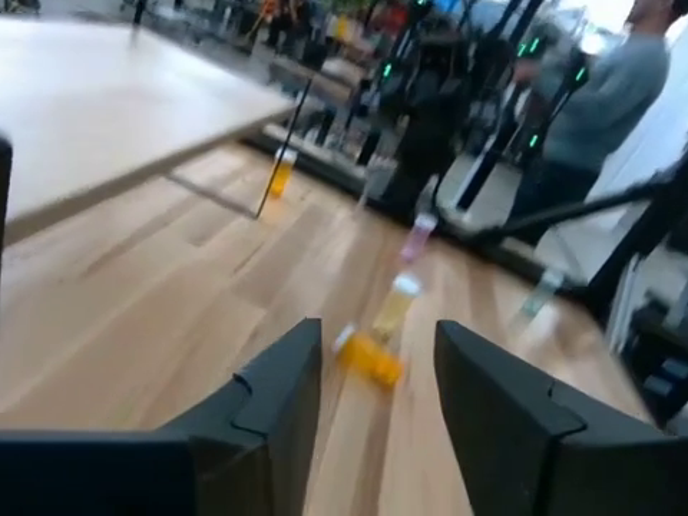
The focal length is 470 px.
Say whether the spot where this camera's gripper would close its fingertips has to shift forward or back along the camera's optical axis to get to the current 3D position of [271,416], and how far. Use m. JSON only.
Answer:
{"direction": "back", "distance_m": 0.047}

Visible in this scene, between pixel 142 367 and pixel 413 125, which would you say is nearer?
pixel 142 367

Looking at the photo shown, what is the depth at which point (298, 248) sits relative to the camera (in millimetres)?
546

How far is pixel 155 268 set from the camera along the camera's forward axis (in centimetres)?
40.8

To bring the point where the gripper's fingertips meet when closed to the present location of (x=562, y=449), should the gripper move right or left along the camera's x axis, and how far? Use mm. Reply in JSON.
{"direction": "right", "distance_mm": 17}

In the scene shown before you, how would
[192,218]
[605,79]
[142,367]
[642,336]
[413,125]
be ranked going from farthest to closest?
[605,79] > [642,336] > [413,125] > [192,218] > [142,367]

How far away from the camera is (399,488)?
0.317 m

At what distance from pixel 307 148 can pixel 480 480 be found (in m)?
0.812

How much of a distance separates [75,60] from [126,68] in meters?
0.042

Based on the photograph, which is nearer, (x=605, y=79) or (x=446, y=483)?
(x=446, y=483)

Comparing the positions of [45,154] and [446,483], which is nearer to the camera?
[45,154]

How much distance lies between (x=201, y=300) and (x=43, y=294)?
0.379 ft

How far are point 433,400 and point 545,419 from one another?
0.366 m

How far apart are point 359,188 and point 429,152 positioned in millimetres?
128

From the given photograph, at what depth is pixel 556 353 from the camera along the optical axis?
587 millimetres

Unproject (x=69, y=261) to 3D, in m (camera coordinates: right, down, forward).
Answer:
(-0.222, 0.003, 0.373)

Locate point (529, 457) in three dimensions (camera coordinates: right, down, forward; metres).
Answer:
(0.026, 0.028, 0.065)

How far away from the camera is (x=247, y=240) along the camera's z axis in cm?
51.8

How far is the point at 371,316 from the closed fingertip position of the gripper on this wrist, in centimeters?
38.0

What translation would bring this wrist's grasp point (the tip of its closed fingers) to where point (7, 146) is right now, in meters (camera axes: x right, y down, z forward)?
(-0.112, -0.054, 0.031)

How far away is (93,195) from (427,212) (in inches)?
24.15

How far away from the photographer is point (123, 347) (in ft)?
1.059

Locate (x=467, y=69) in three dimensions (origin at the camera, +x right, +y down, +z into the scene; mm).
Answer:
(169, -257, 633)

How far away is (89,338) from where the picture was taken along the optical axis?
317 mm

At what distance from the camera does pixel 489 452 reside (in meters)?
0.077

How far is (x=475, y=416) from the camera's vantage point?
0.083m

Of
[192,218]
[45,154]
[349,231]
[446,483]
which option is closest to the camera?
[45,154]
